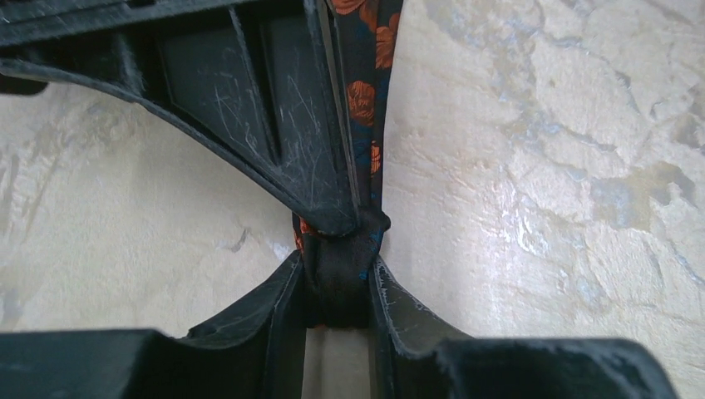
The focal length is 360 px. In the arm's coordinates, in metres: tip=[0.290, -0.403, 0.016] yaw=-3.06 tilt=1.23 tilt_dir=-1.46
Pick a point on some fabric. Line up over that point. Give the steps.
Fabric: pixel (356, 253)
Where the gripper would land: (339, 260)
Offset right in the picture: about 0.008 m
Offset up in the picture: about -0.002 m
Picture right, in the arm's axes = (cos(yaw), sin(yaw)) = (cos(-3.06), sin(-3.06)) = (-0.997, -0.082)
Picture up, in the arm's axes = (-sin(yaw), cos(yaw)) = (0.082, -0.997)
Move = offset right * picture right + offset up * picture up = 0.008 * (-0.997, -0.082) + (-0.002) * (0.082, -0.997) = (-0.008, 0.001) m
Goal = tip + move = (0.290, -0.403) + (-0.008, 0.001) = (0.282, -0.402) m
Distance to move = sqrt((-0.008)^2 + 0.001^2) = 0.008 m
Lined up already (within 0.02 m)? 0.008 < 0.02, so yes
